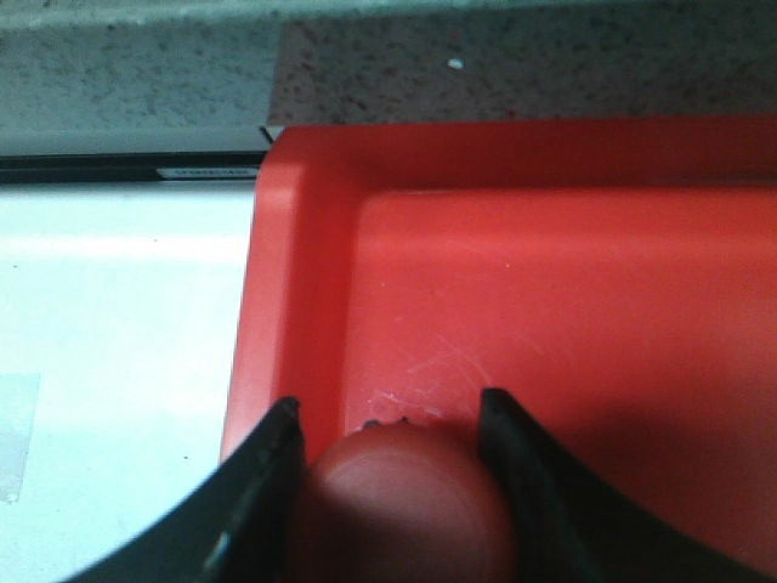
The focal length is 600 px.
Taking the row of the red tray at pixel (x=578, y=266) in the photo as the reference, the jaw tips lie below it.
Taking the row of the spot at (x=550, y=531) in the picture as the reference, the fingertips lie above it.
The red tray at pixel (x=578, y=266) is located 9.2 cm from the end effector's fingertips.
